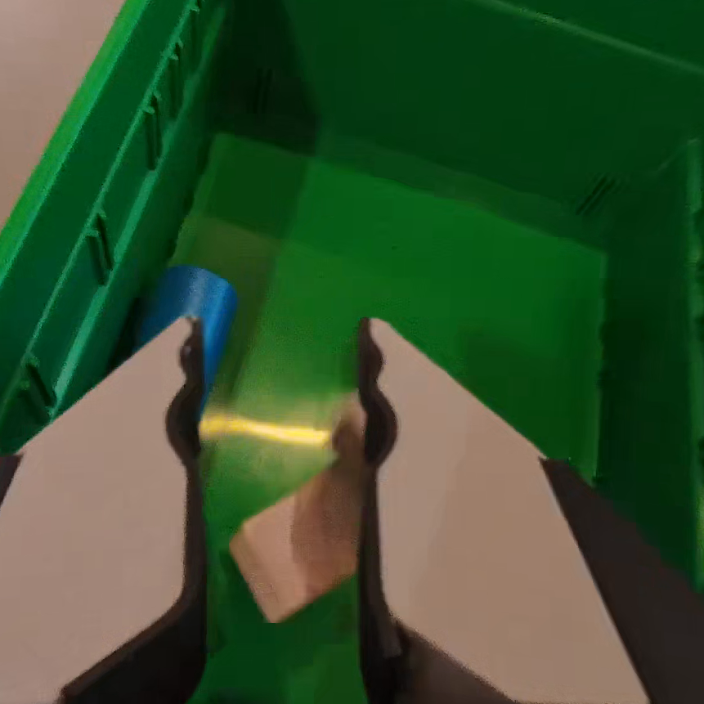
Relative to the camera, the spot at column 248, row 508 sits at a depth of 22.4cm.
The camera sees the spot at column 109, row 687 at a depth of 6.1cm.
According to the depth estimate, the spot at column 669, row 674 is 6.8cm from the camera.
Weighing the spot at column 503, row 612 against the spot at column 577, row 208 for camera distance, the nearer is the spot at column 503, row 612.
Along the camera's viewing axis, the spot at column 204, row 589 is 7.3cm out.
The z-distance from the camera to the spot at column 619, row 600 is 7.6cm.
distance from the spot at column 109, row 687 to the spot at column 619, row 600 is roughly 5.6cm
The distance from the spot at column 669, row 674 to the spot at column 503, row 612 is 1.6cm.
